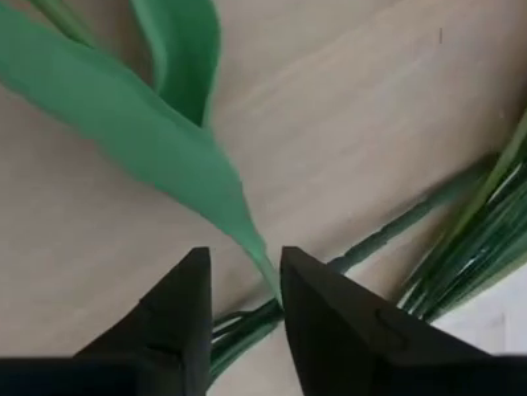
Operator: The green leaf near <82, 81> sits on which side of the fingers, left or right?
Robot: left
